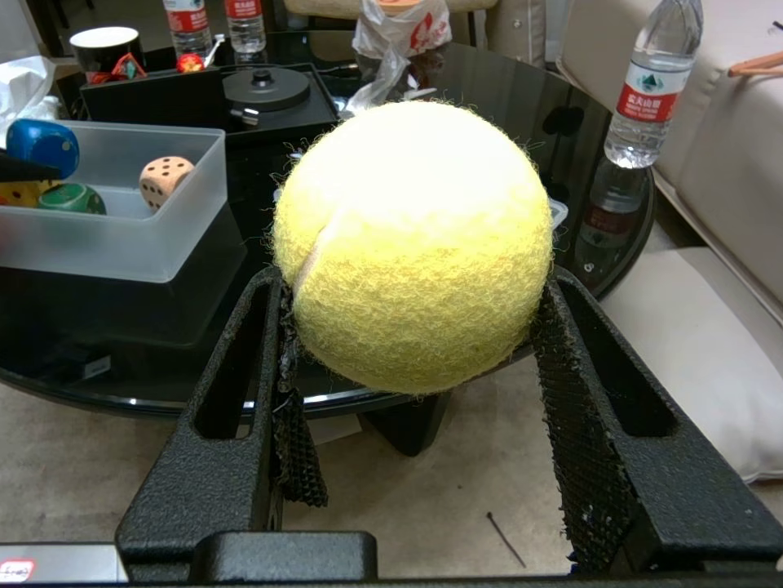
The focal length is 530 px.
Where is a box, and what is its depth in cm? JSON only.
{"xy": [132, 243], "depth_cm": 45.5}
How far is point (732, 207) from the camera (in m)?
0.91
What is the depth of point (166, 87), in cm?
63.8
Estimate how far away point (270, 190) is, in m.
0.61
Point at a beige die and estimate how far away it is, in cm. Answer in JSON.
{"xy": [165, 172], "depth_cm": 54.2}
